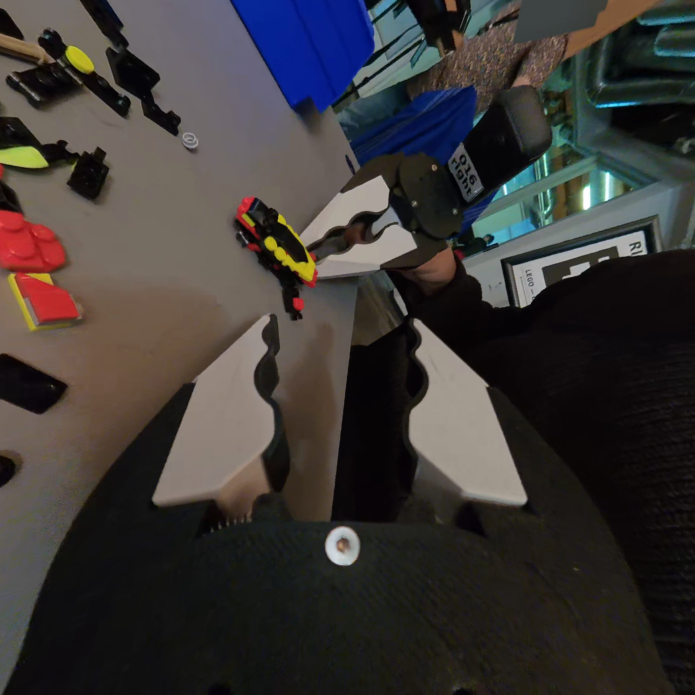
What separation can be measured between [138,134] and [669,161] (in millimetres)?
3816

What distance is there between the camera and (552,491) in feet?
0.206

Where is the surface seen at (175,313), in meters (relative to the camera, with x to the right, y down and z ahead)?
(-0.073, -0.015, 0.125)

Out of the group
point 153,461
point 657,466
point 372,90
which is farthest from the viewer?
point 372,90

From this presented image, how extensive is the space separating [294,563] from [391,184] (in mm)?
257

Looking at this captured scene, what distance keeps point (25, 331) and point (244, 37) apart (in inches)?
13.36

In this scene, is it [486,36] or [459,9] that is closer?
[459,9]

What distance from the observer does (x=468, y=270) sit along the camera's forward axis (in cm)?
294.5

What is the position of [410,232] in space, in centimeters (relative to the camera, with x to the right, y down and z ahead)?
(5.2, -9.5, 24.1)

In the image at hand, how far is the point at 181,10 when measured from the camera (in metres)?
0.195

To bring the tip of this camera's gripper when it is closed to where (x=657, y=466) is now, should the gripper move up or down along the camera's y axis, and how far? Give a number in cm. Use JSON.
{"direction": "down", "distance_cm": 7.4}

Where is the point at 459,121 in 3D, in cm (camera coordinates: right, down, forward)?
(47.5, -96.0, 123.7)

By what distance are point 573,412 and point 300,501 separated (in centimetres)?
18.0

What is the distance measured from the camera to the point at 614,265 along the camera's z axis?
0.897 feet

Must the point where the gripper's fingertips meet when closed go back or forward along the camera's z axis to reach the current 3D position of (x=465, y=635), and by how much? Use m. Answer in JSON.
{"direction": "back", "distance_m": 0.112}

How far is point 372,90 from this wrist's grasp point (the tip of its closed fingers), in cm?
491.1

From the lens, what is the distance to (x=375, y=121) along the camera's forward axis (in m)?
1.794

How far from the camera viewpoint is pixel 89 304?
98mm

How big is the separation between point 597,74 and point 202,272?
14.607 feet

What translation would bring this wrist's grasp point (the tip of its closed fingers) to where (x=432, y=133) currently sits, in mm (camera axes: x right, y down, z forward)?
(366, -907, 1105)

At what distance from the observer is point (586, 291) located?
0.887ft

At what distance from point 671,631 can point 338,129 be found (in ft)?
2.069

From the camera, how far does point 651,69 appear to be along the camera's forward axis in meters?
2.465

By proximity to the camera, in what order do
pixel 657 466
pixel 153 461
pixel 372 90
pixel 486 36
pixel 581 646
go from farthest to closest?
pixel 372 90 → pixel 486 36 → pixel 657 466 → pixel 153 461 → pixel 581 646

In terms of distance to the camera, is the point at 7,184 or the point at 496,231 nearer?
the point at 7,184

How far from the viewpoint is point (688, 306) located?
203 millimetres

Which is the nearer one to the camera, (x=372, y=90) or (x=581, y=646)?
(x=581, y=646)
